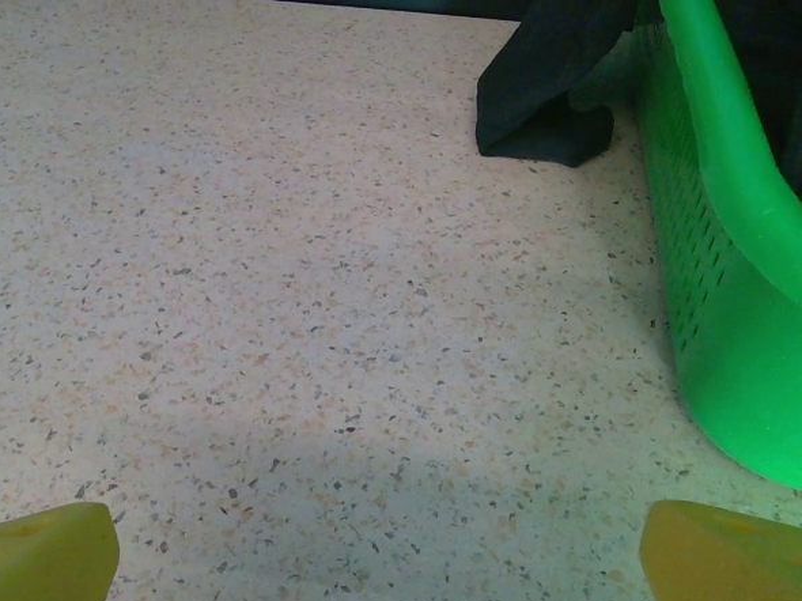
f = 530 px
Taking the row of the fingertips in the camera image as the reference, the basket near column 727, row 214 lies above it.
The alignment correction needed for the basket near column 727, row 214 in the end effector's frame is 8.5 cm right and 4.2 cm up.
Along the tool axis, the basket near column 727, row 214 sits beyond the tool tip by 5.9 cm.
